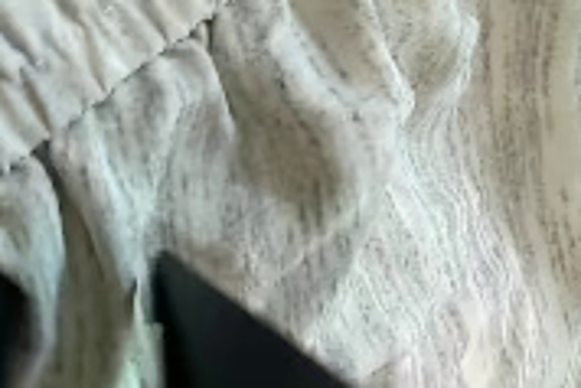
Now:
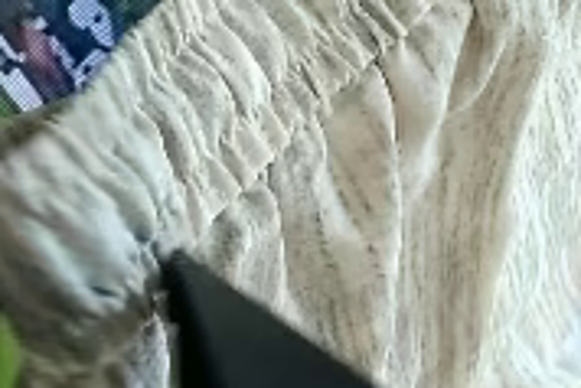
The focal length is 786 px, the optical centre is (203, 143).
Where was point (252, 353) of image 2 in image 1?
on the gripper
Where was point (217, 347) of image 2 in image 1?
on the gripper
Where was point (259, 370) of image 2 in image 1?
on the gripper
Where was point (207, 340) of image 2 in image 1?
on the gripper
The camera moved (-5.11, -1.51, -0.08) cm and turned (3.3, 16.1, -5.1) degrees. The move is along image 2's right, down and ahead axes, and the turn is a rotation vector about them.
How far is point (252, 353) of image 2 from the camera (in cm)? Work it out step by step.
Same point in image 1: it moves with the camera, so can't triangulate
Depth ≈ 11.4 cm
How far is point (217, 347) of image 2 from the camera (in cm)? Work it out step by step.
Same point in image 1: it moves with the camera, so can't triangulate
Depth ≈ 12.0 cm
